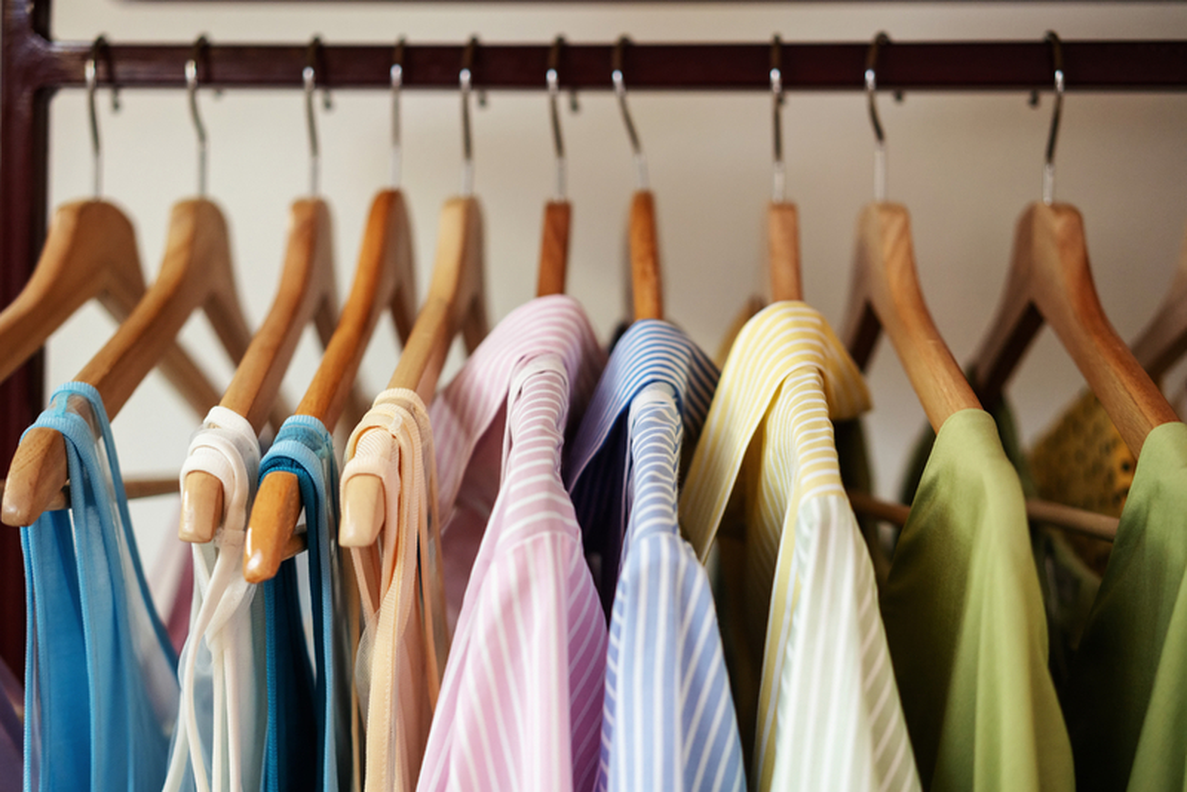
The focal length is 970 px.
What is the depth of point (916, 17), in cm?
62.2
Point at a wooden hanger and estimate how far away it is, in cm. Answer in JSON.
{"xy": [1066, 309], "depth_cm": 42.9}
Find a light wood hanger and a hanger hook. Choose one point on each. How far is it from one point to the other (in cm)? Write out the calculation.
Light wood hanger: at (432, 325), depth ~ 42.0 cm
Hanger hook: at (1054, 116), depth ~ 46.0 cm
Gap in the image plane ~ 30.7 cm
Depth gap = 46.0 - 42.0 = 4.0 cm
Distance = sqrt(gap in the image plane**2 + depth gap**2) = sqrt(30.7**2 + 4.0**2) = 31.0 cm
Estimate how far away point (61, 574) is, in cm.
36.4
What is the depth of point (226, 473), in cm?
33.9
